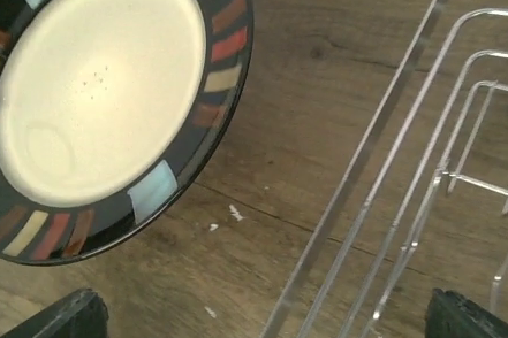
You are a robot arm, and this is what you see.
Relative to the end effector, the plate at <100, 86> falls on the left.
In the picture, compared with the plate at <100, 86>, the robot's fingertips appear lower.
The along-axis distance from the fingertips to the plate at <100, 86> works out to 185 mm.
